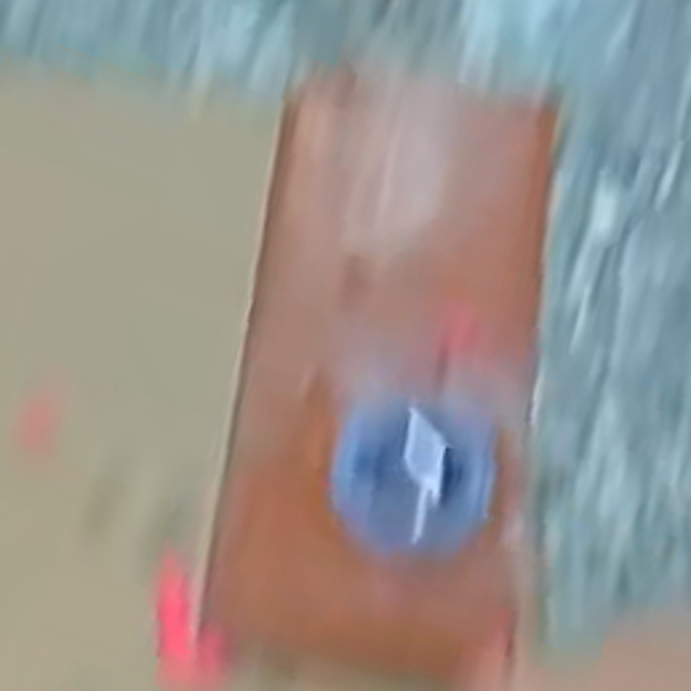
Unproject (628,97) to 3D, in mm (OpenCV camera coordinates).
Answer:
(63, -55, 403)

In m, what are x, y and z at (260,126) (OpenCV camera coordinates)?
(-0.018, -0.047, 0.385)

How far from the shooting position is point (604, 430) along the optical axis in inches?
14.00

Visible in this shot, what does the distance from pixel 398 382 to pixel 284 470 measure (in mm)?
29

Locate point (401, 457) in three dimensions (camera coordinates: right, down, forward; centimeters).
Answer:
(1.1, 2.1, 33.4)

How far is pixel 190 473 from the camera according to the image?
339mm

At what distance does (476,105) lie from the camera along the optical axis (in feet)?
1.307

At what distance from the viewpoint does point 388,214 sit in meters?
0.377

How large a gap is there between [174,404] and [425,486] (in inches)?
2.13

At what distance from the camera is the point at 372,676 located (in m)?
0.321

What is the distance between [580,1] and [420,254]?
0.084 meters

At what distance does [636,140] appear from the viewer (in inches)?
15.59

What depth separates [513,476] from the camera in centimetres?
33.3

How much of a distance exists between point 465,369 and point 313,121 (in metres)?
0.074

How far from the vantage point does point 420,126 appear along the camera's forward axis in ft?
1.287

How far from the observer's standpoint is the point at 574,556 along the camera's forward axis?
0.337 meters
